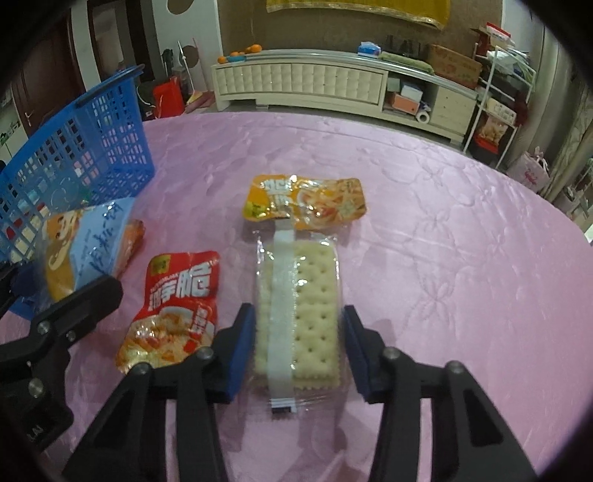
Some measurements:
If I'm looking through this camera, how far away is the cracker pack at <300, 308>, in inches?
4.6 in.
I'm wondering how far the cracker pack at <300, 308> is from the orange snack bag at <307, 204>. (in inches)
3.0 in
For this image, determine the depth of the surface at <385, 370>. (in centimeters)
Somewhere near 7.0 cm.
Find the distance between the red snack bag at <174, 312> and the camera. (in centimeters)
It's about 11.9 cm away.
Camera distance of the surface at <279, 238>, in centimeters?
Estimated at 14.4 cm.
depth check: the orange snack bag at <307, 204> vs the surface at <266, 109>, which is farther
The surface at <266, 109>, I'd say.
